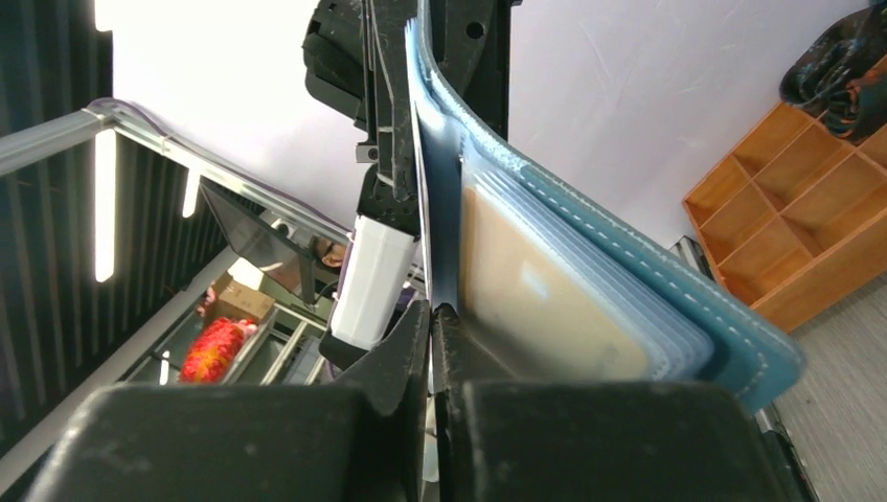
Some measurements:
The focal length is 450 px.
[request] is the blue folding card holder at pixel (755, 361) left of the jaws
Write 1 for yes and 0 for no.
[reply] 0
